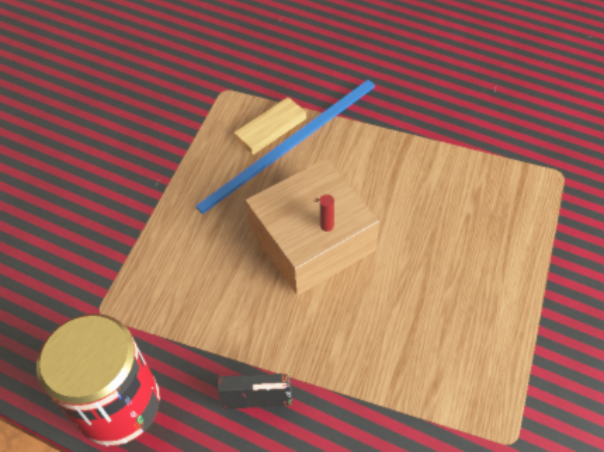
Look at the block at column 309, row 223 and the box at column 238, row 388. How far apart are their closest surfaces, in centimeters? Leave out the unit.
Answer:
10
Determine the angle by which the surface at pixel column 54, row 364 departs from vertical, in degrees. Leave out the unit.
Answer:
90
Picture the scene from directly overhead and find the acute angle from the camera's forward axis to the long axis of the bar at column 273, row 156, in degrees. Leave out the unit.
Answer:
50
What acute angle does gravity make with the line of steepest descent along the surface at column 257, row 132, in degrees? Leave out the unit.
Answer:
89
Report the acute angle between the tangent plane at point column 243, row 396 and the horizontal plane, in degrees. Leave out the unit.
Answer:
89
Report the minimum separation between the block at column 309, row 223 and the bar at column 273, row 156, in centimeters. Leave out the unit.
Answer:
5
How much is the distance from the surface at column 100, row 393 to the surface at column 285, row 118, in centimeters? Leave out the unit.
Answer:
39
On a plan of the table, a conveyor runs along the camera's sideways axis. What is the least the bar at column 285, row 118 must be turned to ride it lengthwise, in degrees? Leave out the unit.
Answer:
41
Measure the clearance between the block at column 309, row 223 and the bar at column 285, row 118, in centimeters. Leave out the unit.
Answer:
8
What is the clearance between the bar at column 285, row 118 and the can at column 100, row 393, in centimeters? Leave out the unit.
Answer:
26
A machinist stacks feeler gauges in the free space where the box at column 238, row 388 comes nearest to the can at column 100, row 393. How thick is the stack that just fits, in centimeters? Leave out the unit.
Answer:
6
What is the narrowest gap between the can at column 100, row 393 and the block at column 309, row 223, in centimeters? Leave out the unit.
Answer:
15
